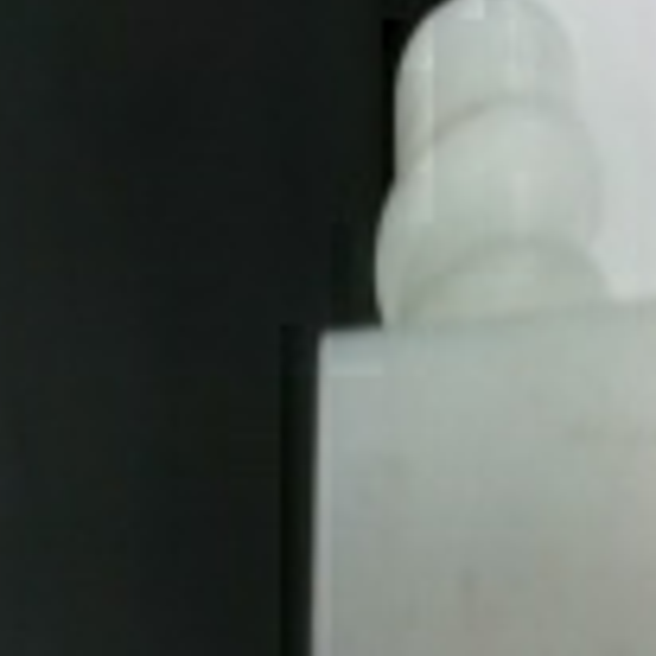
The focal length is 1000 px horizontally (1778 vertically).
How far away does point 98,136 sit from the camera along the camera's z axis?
203mm

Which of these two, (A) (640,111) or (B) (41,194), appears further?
(B) (41,194)

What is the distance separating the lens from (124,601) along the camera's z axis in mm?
196

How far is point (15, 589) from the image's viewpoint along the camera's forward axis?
0.661 feet

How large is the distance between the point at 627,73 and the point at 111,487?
10.6cm

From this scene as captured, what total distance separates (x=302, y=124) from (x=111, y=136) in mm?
38

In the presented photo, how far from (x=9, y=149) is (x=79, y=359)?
0.03 meters

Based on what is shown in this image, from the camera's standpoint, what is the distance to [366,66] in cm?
19.1

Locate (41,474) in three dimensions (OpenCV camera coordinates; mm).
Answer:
(-54, 16, 202)

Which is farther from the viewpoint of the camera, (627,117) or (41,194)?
(41,194)

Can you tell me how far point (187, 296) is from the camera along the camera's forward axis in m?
0.20

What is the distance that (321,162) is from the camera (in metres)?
0.19

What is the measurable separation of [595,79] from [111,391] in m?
0.10

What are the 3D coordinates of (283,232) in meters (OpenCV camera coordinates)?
(-0.008, -0.010, 0.193)

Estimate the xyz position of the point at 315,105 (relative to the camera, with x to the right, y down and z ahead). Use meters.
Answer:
(-0.002, -0.024, 0.193)

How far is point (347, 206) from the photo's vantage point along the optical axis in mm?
190

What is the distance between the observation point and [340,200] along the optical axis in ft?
0.62

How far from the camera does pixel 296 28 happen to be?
19.5 cm

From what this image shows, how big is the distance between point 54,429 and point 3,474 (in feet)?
0.04

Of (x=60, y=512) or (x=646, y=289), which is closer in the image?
(x=646, y=289)
